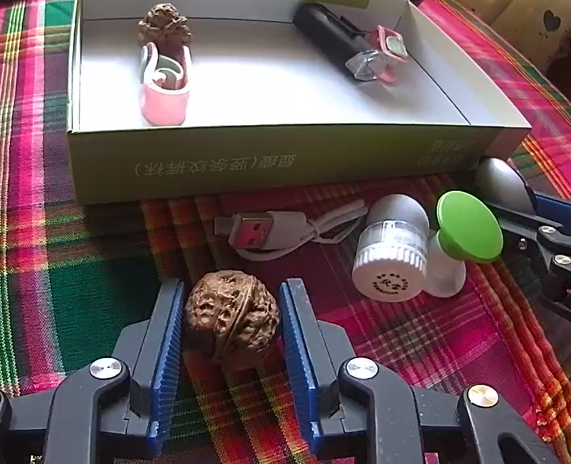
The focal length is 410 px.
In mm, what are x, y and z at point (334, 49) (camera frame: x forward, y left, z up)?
(229, -32, 110)

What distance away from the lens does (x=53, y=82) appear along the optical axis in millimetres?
164

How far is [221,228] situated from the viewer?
140 millimetres

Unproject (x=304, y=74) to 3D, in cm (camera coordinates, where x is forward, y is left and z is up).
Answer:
(22.1, -1.2, 9.0)

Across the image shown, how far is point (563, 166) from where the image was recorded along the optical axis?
274 mm

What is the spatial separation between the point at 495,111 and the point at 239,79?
161 millimetres

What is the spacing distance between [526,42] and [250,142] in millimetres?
944

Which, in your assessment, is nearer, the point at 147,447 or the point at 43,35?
the point at 147,447

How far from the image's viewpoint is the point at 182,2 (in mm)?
212

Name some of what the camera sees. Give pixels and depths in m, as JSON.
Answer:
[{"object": "walnut", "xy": [231, 312], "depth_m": 0.106}]

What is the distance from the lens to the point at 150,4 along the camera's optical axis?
205mm

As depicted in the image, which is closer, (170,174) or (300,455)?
(300,455)

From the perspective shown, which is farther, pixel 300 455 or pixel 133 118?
pixel 133 118

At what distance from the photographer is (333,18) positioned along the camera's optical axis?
9.07 inches

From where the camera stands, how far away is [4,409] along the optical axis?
0.060 metres

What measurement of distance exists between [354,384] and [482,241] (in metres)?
0.092

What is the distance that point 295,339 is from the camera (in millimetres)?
96

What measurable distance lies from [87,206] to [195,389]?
7.6 centimetres
